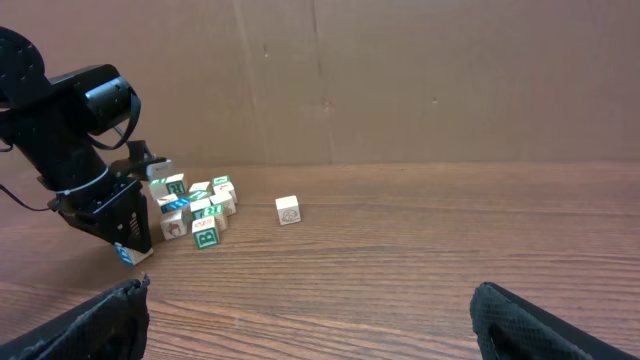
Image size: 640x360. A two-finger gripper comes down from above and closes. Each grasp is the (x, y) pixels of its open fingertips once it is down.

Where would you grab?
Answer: [[272, 219], [305, 212]]

